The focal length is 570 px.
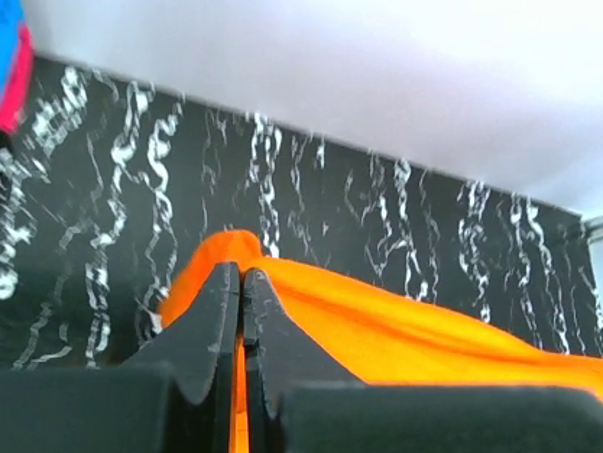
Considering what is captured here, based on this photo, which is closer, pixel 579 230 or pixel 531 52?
pixel 531 52

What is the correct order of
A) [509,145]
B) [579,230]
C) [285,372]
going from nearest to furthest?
1. [285,372]
2. [509,145]
3. [579,230]

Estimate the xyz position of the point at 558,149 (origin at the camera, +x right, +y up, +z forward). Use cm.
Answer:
(34.7, 10.5, 79.1)

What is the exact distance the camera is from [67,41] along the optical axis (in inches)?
22.64

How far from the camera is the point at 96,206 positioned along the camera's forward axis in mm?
571

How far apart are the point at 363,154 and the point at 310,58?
21.1cm

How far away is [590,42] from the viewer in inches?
22.98

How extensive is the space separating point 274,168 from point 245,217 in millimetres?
82

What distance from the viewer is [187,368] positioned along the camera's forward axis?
7.9cm

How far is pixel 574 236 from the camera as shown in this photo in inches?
37.78

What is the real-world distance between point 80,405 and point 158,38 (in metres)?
0.595

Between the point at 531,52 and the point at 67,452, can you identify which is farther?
the point at 531,52

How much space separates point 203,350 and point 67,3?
53.9cm

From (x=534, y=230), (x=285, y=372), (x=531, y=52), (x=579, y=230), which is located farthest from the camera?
(x=579, y=230)

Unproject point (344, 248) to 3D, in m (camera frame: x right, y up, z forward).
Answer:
(0.052, -0.027, 0.716)

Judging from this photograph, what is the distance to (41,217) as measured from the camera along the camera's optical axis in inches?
21.22

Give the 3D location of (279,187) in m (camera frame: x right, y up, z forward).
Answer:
(-0.028, 0.048, 0.696)

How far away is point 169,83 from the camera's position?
648 mm

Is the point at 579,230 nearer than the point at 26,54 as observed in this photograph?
No

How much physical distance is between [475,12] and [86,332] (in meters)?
0.480

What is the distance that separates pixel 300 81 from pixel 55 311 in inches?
14.25

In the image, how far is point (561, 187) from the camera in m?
0.900

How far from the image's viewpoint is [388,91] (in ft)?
2.183
